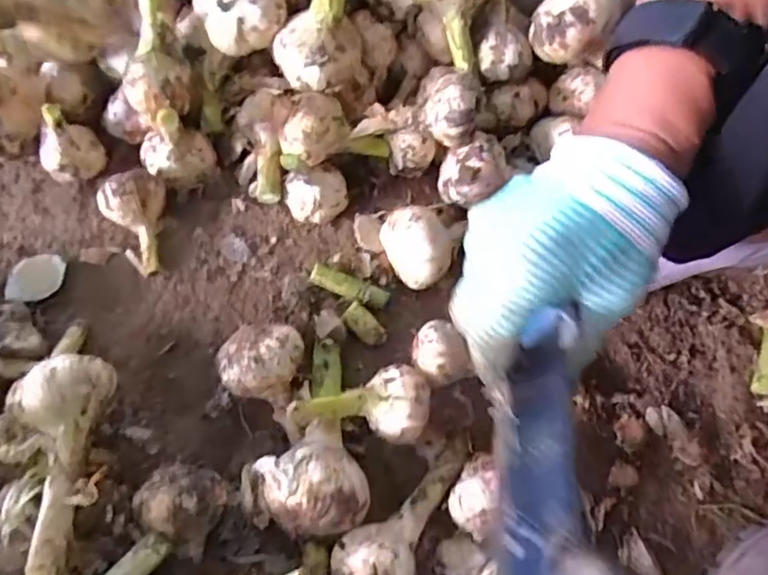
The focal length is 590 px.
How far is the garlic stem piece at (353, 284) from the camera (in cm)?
43.2
